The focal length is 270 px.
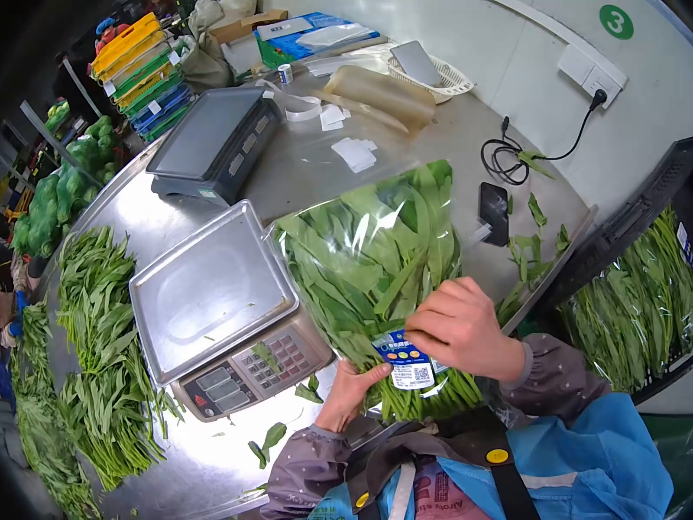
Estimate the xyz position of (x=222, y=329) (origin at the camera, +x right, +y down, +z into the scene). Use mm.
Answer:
(-214, 118, 412)

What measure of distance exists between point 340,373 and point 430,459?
17.1 cm

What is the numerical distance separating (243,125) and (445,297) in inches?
23.65

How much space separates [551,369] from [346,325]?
0.798ft

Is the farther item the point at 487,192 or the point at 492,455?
the point at 487,192

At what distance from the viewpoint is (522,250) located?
0.540 metres

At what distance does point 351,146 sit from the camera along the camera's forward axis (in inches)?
25.93

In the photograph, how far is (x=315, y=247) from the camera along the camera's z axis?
0.974 ft

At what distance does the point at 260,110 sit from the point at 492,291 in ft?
3.324

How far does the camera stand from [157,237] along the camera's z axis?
0.625 metres

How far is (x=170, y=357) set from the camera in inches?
15.15

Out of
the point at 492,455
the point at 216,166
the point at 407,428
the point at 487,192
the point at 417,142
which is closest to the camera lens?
the point at 492,455

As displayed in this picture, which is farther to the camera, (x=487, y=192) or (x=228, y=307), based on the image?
(x=487, y=192)

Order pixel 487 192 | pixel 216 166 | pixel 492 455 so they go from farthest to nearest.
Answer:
pixel 487 192 → pixel 216 166 → pixel 492 455

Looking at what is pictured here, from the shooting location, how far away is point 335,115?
710 mm

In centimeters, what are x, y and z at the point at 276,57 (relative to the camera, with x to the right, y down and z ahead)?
(-36.4, -101.6, 101.6)

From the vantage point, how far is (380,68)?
0.763m

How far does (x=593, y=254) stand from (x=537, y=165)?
361mm

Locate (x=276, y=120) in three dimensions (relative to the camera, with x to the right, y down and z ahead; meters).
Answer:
(-0.206, -0.403, 0.674)

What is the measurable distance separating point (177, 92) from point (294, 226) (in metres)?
1.505

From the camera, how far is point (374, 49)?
0.831m

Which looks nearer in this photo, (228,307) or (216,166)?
(228,307)

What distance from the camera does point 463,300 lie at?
0.789 ft
